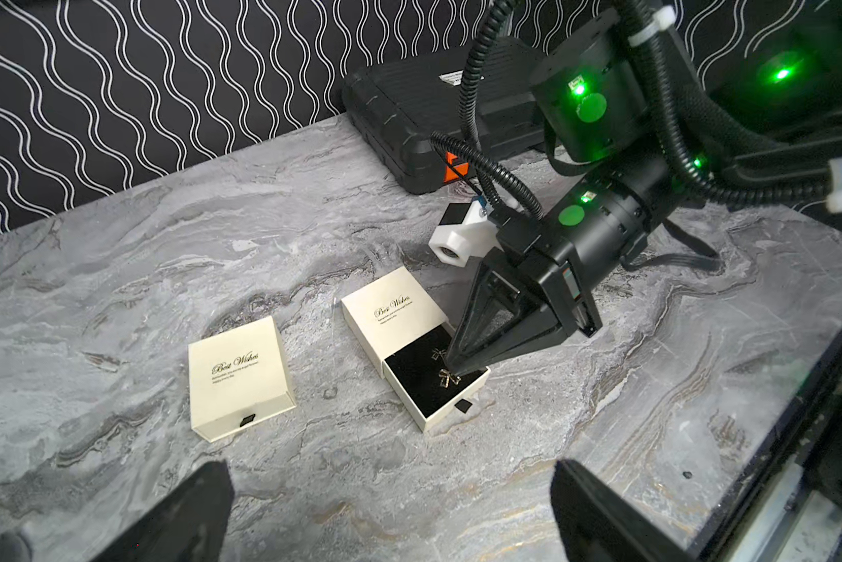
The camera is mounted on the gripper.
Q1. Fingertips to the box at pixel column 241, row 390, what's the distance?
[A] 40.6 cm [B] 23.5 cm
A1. [B]

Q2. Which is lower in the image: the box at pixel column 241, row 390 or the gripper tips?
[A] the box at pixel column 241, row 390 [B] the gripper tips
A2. [B]

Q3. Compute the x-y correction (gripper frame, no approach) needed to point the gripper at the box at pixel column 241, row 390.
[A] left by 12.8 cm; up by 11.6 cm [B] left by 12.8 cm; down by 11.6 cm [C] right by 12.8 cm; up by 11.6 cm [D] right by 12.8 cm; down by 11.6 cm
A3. [B]

